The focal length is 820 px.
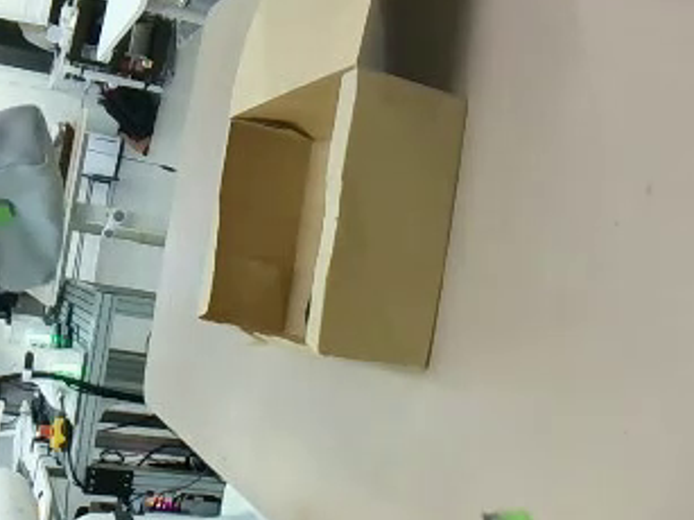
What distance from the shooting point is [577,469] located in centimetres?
39.6

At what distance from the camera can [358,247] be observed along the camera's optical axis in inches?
19.87

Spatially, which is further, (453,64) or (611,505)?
(453,64)

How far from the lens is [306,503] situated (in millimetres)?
650

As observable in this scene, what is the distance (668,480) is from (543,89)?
235 millimetres

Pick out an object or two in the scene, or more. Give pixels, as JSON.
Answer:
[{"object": "box", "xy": [328, 213]}]

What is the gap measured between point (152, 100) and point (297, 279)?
4.749m

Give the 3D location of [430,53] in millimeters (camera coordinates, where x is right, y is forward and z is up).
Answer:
(64, 592, 152)

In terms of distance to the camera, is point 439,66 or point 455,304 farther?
point 439,66

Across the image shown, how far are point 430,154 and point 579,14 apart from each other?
0.135m

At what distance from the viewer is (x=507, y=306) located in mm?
471

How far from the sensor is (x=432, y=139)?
20.72 inches

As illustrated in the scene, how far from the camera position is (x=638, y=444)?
363mm

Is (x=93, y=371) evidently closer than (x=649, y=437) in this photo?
No

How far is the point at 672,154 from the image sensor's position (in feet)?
1.227

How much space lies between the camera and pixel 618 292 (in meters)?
0.393

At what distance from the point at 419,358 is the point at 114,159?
5419mm

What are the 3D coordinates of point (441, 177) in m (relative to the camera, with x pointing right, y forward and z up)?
(0.062, 0.530, 0.054)
